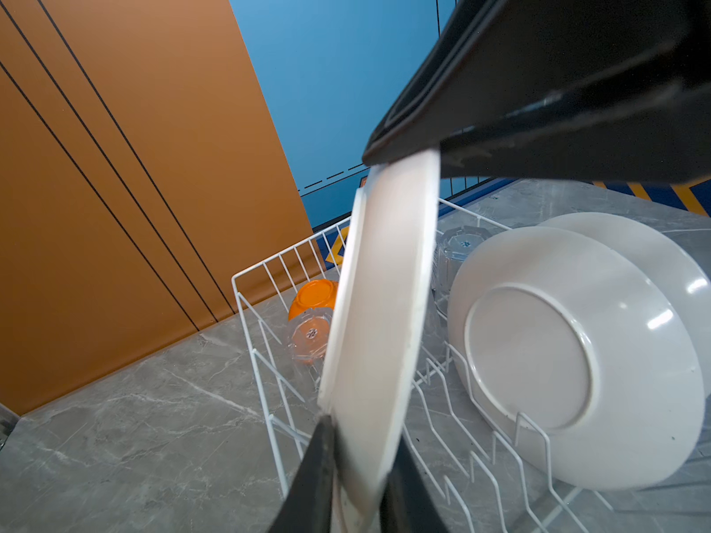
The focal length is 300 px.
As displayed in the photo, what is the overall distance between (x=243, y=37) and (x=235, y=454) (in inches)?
20.37

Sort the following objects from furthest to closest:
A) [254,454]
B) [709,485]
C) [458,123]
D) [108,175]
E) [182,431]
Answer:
[108,175] → [182,431] → [254,454] → [709,485] → [458,123]

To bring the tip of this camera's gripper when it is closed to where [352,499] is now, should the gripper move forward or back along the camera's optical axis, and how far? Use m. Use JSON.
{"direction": "back", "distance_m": 0.032}

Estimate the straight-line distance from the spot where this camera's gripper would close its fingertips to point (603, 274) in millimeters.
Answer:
203

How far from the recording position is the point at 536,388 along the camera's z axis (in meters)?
0.239

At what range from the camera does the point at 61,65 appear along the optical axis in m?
0.369

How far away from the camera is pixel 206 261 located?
21.30 inches

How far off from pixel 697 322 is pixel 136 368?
0.706 meters

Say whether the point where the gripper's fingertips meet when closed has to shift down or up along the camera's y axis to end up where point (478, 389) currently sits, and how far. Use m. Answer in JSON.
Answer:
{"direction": "down", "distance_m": 0.062}

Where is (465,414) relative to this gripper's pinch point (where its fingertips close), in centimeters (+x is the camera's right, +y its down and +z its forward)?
(11.9, 10.1, 23.1)

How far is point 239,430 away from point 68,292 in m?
0.364

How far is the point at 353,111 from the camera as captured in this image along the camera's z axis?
520 millimetres

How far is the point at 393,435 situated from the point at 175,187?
1.716 ft

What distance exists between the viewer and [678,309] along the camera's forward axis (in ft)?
0.685

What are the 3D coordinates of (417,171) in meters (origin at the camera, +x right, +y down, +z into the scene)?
(0.017, -0.024, 0.080)

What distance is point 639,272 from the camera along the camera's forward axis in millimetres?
189

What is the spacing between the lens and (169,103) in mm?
423

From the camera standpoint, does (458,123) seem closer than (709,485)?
Yes

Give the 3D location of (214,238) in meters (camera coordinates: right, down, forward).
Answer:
(-0.248, -0.047, 0.528)

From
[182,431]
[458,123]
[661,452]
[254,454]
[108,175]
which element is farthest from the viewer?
[108,175]

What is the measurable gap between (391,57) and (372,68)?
0.038 metres

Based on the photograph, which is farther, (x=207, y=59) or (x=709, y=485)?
(x=207, y=59)

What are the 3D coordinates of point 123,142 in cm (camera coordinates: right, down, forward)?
(-32.9, -16.5, 42.4)

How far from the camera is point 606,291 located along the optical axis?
19.8 centimetres

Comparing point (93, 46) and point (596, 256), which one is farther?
point (93, 46)

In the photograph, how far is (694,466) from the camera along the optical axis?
0.248 metres

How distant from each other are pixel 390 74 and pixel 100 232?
0.527m
